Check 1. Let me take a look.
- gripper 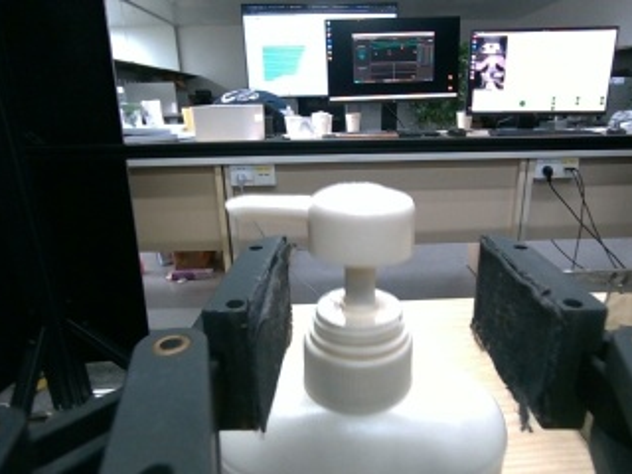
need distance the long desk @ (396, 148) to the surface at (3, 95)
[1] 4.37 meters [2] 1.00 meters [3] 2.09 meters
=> [2] 1.00 meters
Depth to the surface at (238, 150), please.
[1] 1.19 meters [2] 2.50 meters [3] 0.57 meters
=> [1] 1.19 meters
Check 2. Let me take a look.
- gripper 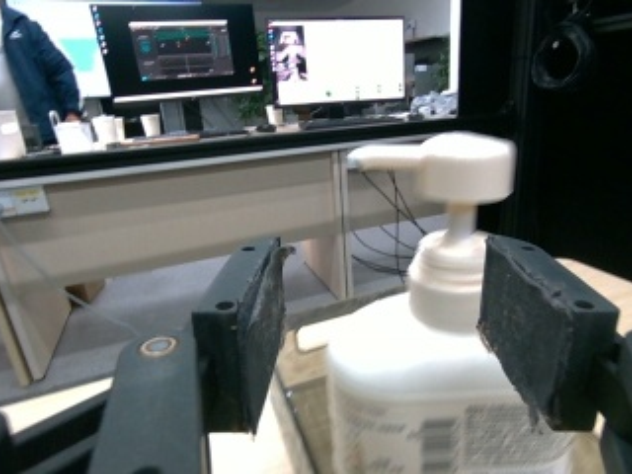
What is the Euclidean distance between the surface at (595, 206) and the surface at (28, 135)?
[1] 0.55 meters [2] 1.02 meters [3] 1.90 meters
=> [3] 1.90 meters
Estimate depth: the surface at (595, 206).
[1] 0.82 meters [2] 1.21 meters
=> [2] 1.21 meters
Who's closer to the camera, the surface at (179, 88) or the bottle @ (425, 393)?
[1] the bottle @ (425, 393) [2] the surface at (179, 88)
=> [1] the bottle @ (425, 393)
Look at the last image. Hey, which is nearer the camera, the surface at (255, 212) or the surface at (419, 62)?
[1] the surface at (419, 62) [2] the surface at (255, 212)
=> [2] the surface at (255, 212)
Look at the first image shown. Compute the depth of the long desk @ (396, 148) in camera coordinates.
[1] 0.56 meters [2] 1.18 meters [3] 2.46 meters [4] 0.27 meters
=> [2] 1.18 meters
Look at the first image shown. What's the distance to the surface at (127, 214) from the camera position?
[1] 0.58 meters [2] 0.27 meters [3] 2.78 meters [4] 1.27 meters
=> [4] 1.27 meters
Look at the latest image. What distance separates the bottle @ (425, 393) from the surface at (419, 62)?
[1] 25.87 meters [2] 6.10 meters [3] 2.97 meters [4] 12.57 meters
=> [2] 6.10 meters
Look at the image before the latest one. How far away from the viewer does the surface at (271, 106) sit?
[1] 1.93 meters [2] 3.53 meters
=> [1] 1.93 meters
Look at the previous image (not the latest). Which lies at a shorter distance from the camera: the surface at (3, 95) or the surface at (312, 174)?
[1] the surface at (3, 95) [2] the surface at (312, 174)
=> [1] the surface at (3, 95)
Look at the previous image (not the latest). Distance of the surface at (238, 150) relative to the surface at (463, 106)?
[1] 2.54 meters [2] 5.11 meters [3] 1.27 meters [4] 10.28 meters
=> [3] 1.27 meters
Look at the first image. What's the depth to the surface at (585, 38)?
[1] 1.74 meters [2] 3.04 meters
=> [1] 1.74 meters
